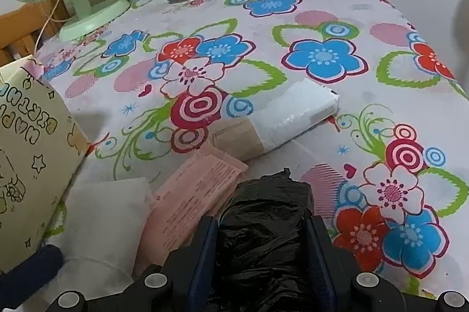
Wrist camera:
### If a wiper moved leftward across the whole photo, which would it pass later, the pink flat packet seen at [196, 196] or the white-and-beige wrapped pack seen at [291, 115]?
the pink flat packet

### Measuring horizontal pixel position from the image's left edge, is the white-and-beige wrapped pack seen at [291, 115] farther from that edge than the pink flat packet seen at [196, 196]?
yes

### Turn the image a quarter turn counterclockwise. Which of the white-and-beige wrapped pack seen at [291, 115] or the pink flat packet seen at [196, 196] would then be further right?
the pink flat packet

